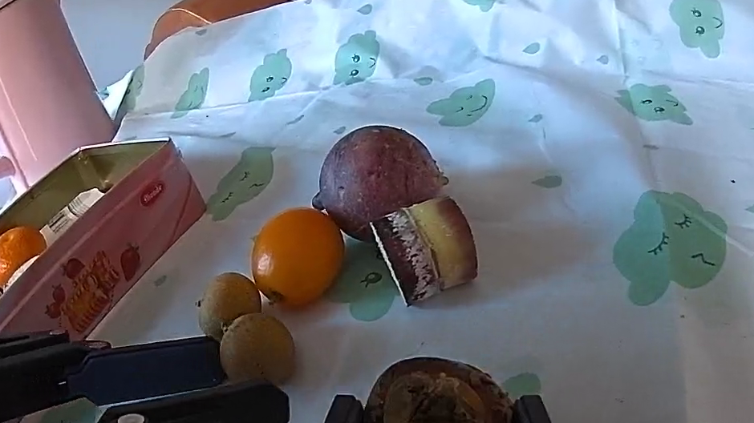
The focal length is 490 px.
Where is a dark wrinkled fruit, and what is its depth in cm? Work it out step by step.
Location: (376, 170)
Edges: (323, 210), (422, 144)
Size in the image = sqrt((422 - 323)^2 + (210 - 144)^2) = 119 px
True size: about 4.8 cm
Distance = focal length * true size / size in the image = 490 * 4.8 / 119 = 19.8 cm
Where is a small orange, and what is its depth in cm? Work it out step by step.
Location: (296, 260)
Edges: (297, 207), (297, 306)
Size in the image = 306 - 207 = 99 px
True size: about 3.8 cm
Distance = focal length * true size / size in the image = 490 * 3.8 / 99 = 18.8 cm
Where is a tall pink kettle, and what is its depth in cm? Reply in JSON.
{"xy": [33, 98], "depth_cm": 34.4}
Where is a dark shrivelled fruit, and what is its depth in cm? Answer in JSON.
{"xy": [438, 419], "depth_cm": 10.7}
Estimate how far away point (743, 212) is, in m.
0.183
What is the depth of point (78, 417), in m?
0.161
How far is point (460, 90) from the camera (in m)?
0.327
